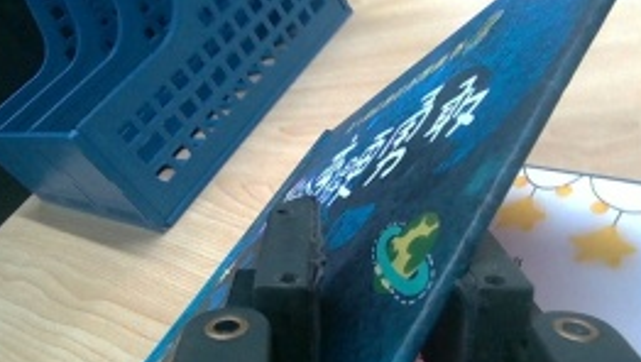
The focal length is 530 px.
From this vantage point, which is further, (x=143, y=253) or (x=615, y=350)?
(x=143, y=253)

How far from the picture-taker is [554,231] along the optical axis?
20.7cm

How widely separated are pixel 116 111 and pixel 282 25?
15.5 centimetres

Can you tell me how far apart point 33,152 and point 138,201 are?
11.2cm

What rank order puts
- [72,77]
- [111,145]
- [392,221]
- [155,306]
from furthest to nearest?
[72,77], [111,145], [155,306], [392,221]

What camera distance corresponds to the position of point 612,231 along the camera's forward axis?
0.19 meters

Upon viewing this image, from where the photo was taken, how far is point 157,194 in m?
0.36

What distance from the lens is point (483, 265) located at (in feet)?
0.26

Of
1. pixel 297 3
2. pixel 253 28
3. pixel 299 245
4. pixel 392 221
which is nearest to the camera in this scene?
pixel 299 245

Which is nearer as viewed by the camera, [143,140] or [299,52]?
[143,140]

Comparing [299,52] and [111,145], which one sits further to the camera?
[299,52]

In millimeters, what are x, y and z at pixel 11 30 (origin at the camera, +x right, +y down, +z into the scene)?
(-658, -319, 1150)

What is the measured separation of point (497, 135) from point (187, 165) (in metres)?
0.31

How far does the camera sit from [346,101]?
37.0 centimetres

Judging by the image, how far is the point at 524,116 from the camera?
8.9 centimetres

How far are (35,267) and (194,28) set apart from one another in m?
0.23

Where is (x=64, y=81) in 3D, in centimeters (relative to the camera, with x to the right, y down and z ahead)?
(-22.2, -8.6, 46.7)

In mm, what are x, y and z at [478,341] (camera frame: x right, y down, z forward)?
(22, 22, 73)

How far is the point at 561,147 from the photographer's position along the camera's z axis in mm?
238

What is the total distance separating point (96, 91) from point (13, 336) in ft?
0.61

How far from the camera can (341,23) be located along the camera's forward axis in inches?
18.54

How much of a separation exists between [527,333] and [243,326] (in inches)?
1.53

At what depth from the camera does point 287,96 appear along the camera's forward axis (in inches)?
16.55
